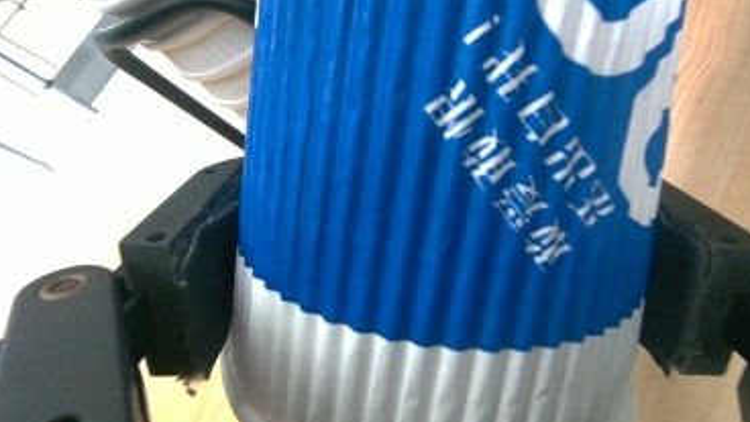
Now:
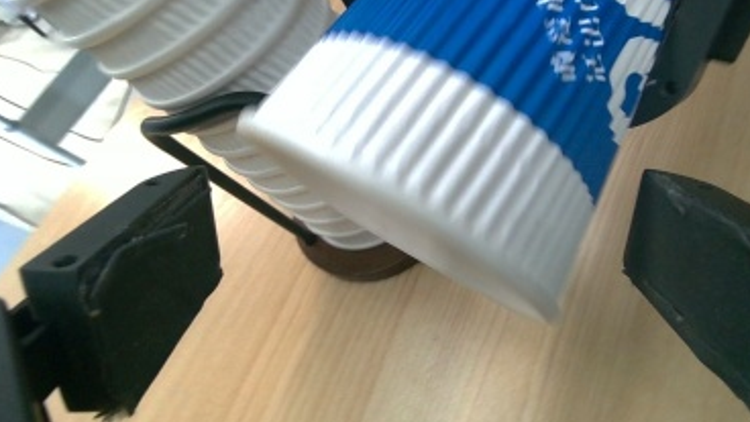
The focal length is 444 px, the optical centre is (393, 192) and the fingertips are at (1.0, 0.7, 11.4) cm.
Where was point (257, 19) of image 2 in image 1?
out of view
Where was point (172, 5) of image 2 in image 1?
out of view
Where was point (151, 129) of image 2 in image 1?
[103, 41]
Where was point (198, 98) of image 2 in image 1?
out of view
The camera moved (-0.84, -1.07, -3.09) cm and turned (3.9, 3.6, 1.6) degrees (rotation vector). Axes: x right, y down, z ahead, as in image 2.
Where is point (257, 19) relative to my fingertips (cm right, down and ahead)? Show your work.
Same point in image 1: out of view, so can't triangulate
Depth ≈ 13.9 cm
Right of the camera = (x - centre x) × depth / focal length = (257 - 393) × 13.9 / 444 = -4.3 cm
Down from the camera = (y - centre y) × depth / focal length = (19 - 192) × 13.9 / 444 = -5.4 cm
From the fingertips = (right, down, depth) - fingertips = (-4.3, -5.4, 13.9) - (1.0, 0.7, 11.4) = (-5.3, -6.1, 2.5) cm
Between the fingers? no
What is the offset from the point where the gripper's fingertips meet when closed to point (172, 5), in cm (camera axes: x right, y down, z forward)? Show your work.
Same point in image 1: out of view, so can't triangulate
Depth ≈ 12.3 cm
Right of the camera = (x - centre x) × depth / focal length = (172 - 393) × 12.3 / 444 = -6.1 cm
Down from the camera = (y - centre y) × depth / focal length = (5 - 192) × 12.3 / 444 = -5.2 cm
From the fingertips = (right, down, depth) - fingertips = (-6.1, -5.2, 12.3) - (1.0, 0.7, 11.4) = (-7.1, -5.9, 0.9) cm
Between the fingers? no
